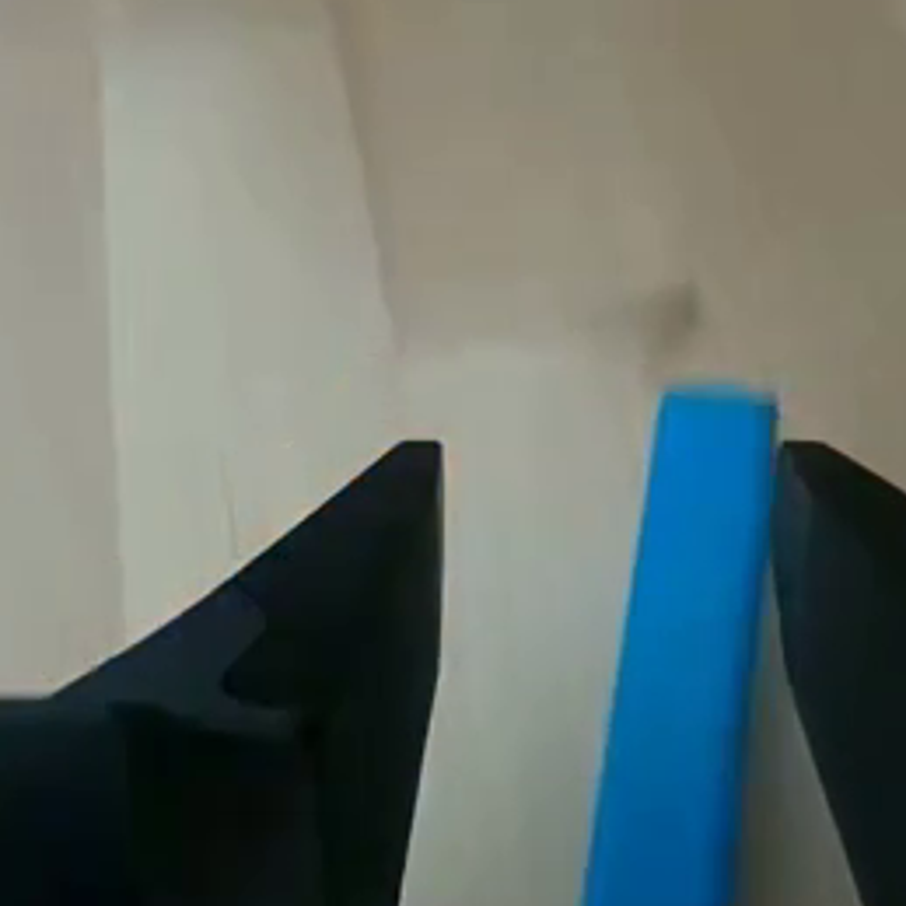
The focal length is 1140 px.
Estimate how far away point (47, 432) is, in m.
0.183
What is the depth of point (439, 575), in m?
0.094
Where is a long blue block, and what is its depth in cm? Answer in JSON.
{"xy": [666, 806], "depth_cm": 12.0}
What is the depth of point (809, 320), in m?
0.171
